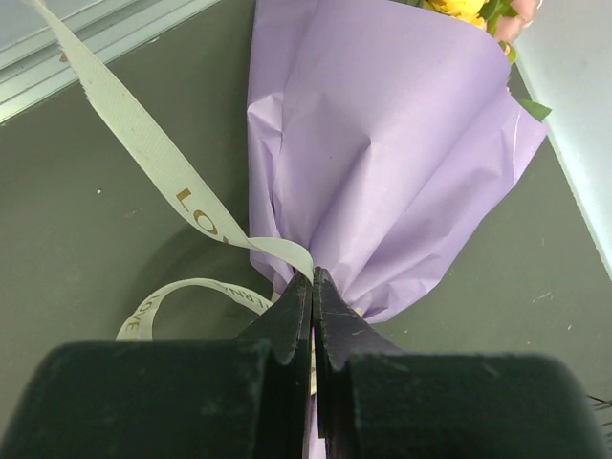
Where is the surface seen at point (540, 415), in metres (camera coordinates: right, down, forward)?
(0.019, 0.015, 0.030)

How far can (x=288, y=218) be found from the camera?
0.802 feet

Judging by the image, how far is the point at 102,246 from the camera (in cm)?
26.6

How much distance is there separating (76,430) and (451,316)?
433 millimetres

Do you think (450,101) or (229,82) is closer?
(450,101)

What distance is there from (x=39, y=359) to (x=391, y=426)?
0.30m

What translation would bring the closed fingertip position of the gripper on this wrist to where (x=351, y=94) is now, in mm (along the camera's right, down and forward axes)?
(23, -98, 67)

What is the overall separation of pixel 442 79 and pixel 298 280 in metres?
0.16

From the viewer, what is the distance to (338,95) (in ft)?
0.72

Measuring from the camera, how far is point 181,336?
29.0 cm

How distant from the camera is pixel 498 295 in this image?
45.0cm

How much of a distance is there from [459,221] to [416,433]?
0.28 metres

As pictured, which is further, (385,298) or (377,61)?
(385,298)

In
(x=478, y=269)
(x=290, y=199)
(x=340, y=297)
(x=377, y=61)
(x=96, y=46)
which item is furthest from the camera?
(x=478, y=269)

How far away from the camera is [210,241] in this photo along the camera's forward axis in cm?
29.9

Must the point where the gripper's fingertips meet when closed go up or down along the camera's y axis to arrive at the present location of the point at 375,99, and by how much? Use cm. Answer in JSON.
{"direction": "up", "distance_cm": 9.4}

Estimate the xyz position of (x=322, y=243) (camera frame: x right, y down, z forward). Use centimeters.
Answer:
(0.7, 0.8, 22.6)

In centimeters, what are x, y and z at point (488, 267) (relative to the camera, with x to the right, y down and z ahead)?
(21.0, 4.4, 44.1)

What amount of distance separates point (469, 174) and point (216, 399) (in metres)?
0.29

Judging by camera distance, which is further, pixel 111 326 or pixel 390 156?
pixel 111 326

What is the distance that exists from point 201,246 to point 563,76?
47.3 cm

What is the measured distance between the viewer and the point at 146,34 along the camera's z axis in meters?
0.28

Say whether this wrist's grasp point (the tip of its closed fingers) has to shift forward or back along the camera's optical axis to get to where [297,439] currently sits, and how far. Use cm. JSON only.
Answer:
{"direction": "back", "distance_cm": 8.0}

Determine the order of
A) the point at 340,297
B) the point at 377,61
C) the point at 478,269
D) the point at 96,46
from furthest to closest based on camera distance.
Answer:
the point at 478,269 → the point at 96,46 → the point at 377,61 → the point at 340,297

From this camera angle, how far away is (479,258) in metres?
0.43

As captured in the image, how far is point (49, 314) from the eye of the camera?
0.824 ft

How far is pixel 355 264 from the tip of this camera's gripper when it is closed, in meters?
0.08
